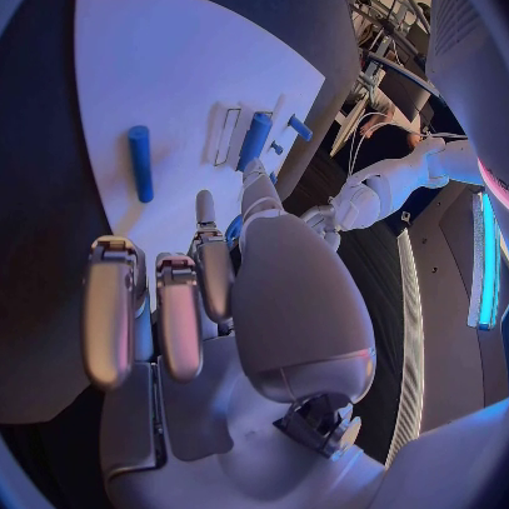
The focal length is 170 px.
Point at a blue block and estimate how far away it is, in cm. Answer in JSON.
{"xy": [138, 135], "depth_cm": 8.6}
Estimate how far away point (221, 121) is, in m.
0.143
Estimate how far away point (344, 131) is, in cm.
130.3
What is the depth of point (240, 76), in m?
0.133
